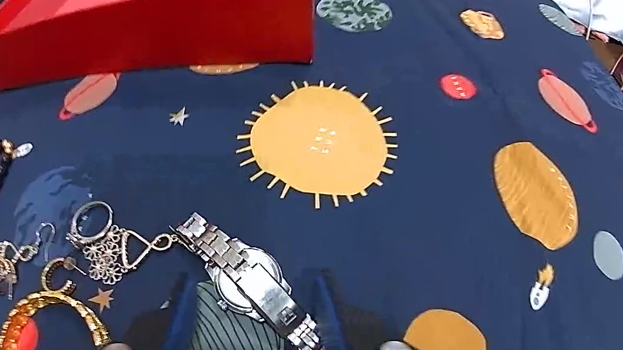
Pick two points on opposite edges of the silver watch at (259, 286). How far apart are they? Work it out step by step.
Actual span: about 2.2 cm
Opposite edges: (243, 313), (276, 261)
Span in pixels = sqrt((276 - 243)^2 + (313 - 261)^2) = 62 px
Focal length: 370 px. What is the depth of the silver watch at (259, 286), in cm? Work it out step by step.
Depth = focal length * actual span / span in pixels = 370 * 2.2 / 62 = 13.1 cm
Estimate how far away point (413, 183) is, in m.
0.144
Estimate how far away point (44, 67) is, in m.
0.204
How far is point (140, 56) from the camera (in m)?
0.195
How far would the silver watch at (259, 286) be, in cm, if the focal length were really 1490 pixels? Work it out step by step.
Depth = focal length * actual span / span in pixels = 1490 * 2.2 / 62 = 52.9 cm
